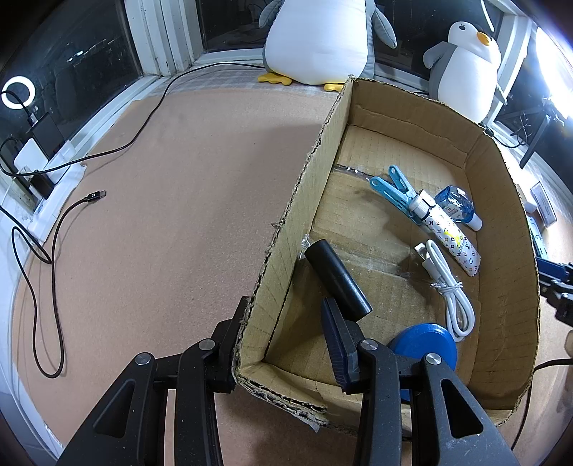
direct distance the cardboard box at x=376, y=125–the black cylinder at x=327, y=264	17.9 centimeters
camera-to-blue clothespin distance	15.2 centimeters
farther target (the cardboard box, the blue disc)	the cardboard box
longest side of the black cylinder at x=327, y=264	5.2 centimeters
